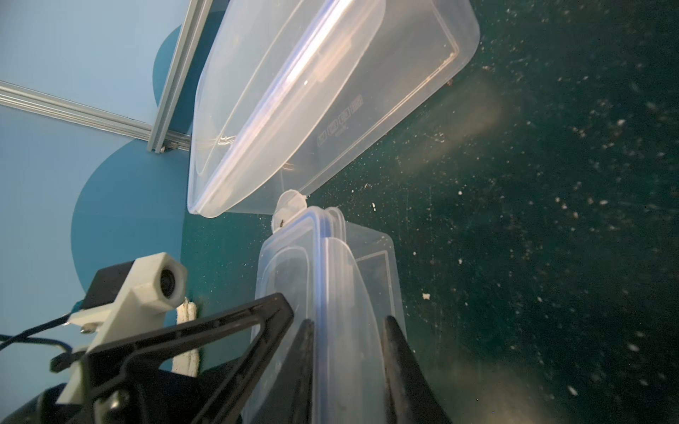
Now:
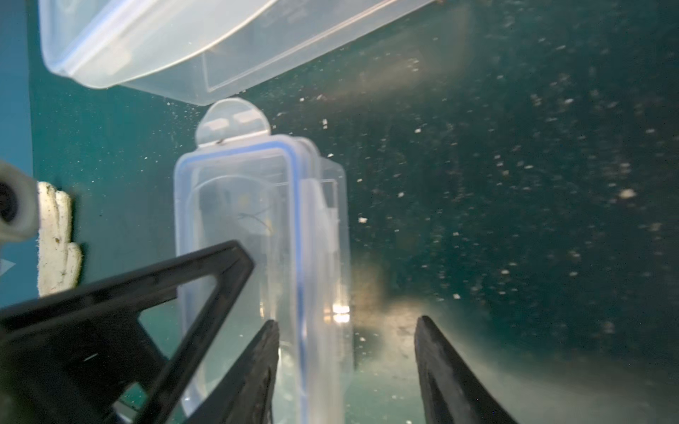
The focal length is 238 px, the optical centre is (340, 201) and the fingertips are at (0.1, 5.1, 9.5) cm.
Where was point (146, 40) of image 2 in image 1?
[239, 179]
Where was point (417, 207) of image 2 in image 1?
[482, 273]
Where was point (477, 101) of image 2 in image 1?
[512, 151]
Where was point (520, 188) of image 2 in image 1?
[603, 229]
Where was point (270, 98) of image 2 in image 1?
[328, 196]
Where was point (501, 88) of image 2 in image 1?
[534, 132]
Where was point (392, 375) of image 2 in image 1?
out of view
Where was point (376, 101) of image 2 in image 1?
[414, 176]
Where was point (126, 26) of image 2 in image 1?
[228, 174]
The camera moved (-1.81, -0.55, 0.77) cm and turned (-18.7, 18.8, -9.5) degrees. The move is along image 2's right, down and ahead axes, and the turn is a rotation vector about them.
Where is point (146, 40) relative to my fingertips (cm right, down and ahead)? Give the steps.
Match in image 1: (239, 179)
Lens distortion: small
Without the rotation = (239, 179) rotated by (18.7, -18.8, 9.5) degrees = (121, 46)
Shift in x = 121 - 146 = -25 px
Pixels from centre = 121 - 340 = -219 px
Depth = (focal length * move right - pixels from centre * move ahead) / shift = (238 * (-1.81) - (-219) * 0.77) / (-25) = (-430.78 - (-168.63)) / (-25) = -262.15 / (-25) = 10.5 cm
Right of the camera: about -8.6 cm
Down from the camera: about -6.6 cm
From the fingertips = (right, down, depth) - fingertips = (-8.6, -6.6, 10.5) - (0.1, 5.1, 9.5) = (-8.7, -11.7, 1.0) cm
Between the fingers? no
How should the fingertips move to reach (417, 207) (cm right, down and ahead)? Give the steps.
Match in image 1: (482, 273)
Lens distortion: small
Without the rotation = (482, 273) rotated by (18.7, -18.8, 9.5) degrees = (381, 202)
Shift in x = 381 - 417 = -36 px
Pixels from centre = 381 - 340 = 41 px
Depth = (focal length * move right - pixels from centre * move ahead) / shift = (238 * (-1.81) - 41 * 0.77) / (-36) = (-430.78 - 31.57) / (-36) = -462.35 / (-36) = 12.8 cm
Right of the camera = (x - centre x) * depth / focal length = (417 - 340) * 12.8 / 238 = 4.1 cm
Down from the camera = (y - centre y) * depth / focal length = (207 - 201) * 12.8 / 238 = 0.3 cm
From the fingertips = (right, down, depth) - fingertips = (4.1, 0.3, 12.8) - (0.1, 5.1, 9.5) = (4.0, -4.8, 3.3) cm
Between the fingers? no
